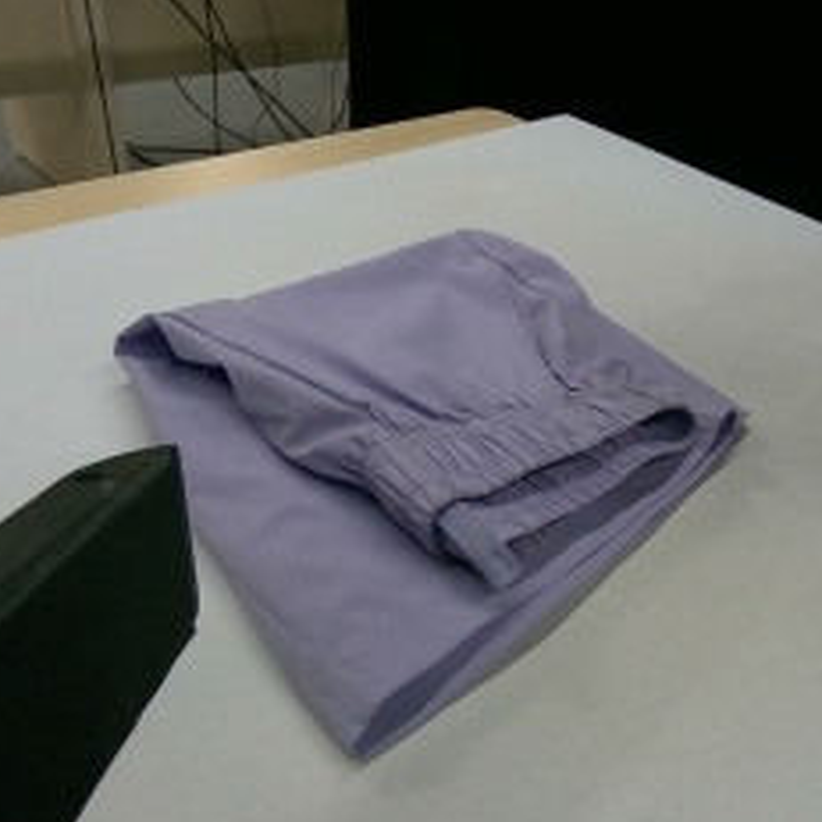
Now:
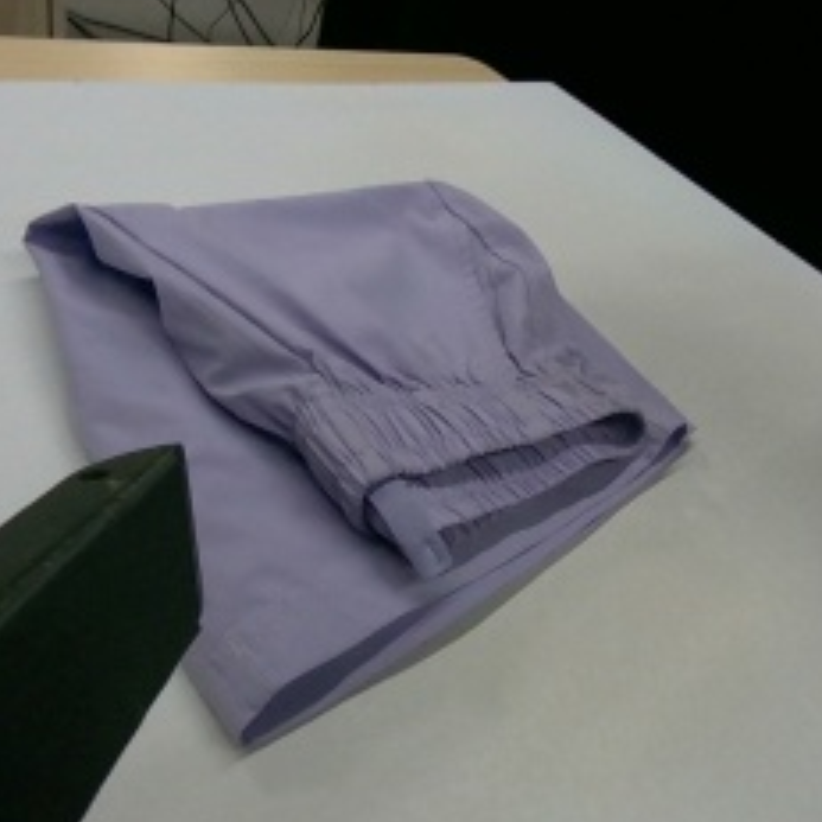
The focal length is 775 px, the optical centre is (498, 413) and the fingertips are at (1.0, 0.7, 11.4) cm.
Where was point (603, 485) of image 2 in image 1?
[663, 480]
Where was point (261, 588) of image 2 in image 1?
[354, 617]
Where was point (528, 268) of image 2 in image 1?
[562, 292]
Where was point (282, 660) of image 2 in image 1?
[381, 676]
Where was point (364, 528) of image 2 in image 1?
[438, 552]
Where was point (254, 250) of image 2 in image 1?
[309, 324]
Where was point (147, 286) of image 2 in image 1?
[221, 372]
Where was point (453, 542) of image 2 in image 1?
[523, 553]
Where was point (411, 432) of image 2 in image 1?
[468, 459]
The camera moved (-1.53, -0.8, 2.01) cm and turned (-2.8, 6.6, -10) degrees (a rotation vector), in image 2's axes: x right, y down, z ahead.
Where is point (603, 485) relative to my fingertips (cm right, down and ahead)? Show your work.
Match in image 1: (663, 480)
Lens distortion: small
Corrected for the turn = (663, 480) rotated by (2.8, -6.6, 10) degrees = (561, 461)
Disparity in x = 561 - 603 = -42 px
Pixels from centre = 561 - 498 = 63 px
Depth = (focal length × move right - pixels from centre × move ahead) / disparity = (775 × (-1.53) - 63 × 2.01) / (-42) = (-1185.75 - 126.63) / (-42) = -1312.38 / (-42) = 31.2 cm
Right of the camera = (x - centre x) × depth / focal length = (603 - 498) × 31.2 / 775 = 4.2 cm
Down from the camera = (y - centre y) × depth / focal length = (485 - 413) × 31.2 / 775 = 2.9 cm
From the fingertips = (right, down, depth) - fingertips = (4.2, 2.9, 31.2) - (1.0, 0.7, 11.4) = (3.2, 2.2, 19.8) cm
Is that point where the fingertips would close? no
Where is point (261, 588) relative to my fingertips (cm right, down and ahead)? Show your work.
Match in image 1: (354, 617)
Lens distortion: small
Corrected for the turn = (354, 617) rotated by (2.8, -6.6, 10) degrees = (231, 546)
Disparity in y = 546 - 588 = -42 px
Pixels from centre = 546 - 413 = 133 px
Depth = (focal length × move down - pixels from centre × move ahead) / disparity = (775 × (-0.8) - 133 × 2.01) / (-42) = (-620 - 267.33) / (-42) = -887.33 / (-42) = 21.1 cm
Right of the camera = (x - centre x) × depth / focal length = (261 - 498) × 21.1 / 775 = -6.5 cm
Down from the camera = (y - centre y) × depth / focal length = (588 - 413) × 21.1 / 775 = 4.8 cm
From the fingertips = (right, down, depth) - fingertips = (-6.5, 4.8, 21.1) - (1.0, 0.7, 11.4) = (-7.5, 4.1, 9.7) cm
Is that point where the fingertips would close? no
